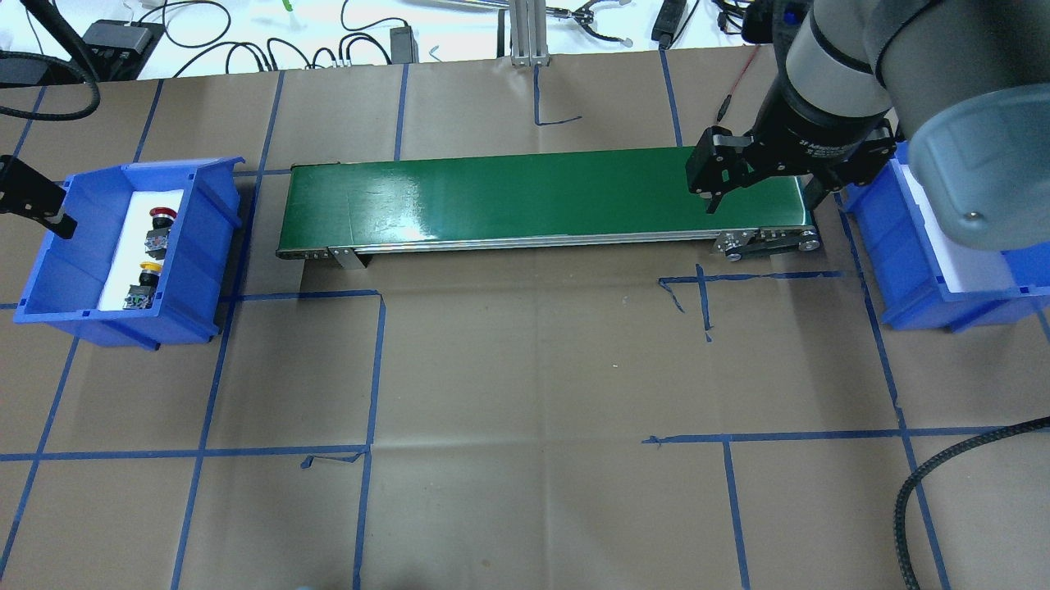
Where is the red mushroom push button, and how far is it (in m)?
(163, 218), 0.899 m
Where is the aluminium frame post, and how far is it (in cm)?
(527, 18), 97.4 cm
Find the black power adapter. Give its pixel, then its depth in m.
(404, 50), 1.204 m
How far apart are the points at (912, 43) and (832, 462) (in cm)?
64.9
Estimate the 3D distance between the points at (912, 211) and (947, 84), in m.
0.621
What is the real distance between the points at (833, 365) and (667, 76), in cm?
57.6
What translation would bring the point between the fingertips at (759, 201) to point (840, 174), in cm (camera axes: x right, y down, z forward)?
4.8, -1.4, -5.1
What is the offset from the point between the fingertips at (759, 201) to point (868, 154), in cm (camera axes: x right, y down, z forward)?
4.9, -2.2, -8.9
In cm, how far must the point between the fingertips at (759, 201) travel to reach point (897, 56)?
27.9
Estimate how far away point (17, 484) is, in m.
0.804
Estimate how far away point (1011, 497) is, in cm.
73.3
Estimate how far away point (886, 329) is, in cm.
83.0
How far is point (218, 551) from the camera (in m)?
0.751
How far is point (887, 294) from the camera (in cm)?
83.1
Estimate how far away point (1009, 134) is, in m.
0.219
